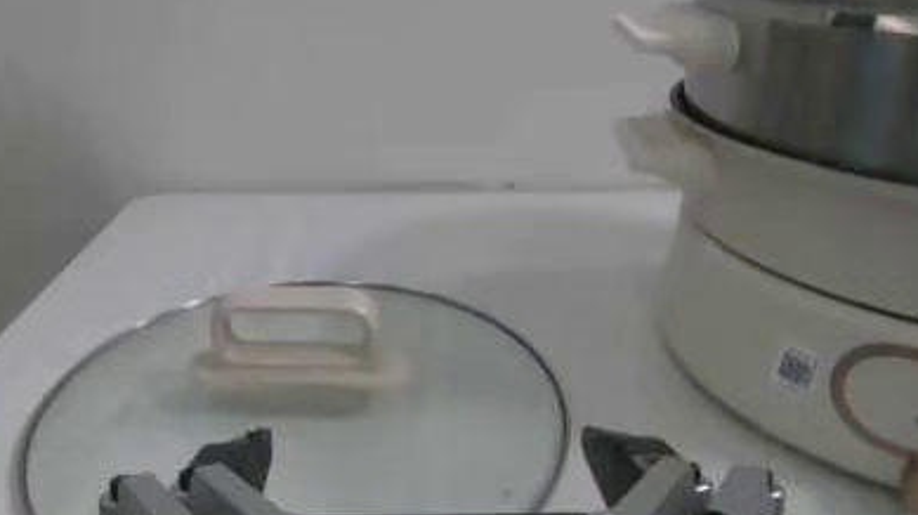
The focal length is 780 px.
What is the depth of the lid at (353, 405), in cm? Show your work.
Real size ≈ 28.3 cm
Opposite edges: (23, 459), (549, 374)
Size in pixels = √((549 - 23)² + (459 - 374)²) = 533 px
Depth = focal length · real size / size in pixels = 780 · 28.3 / 533 = 41.4 cm
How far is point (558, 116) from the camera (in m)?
0.702
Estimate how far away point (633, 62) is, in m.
0.678
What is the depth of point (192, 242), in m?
0.638
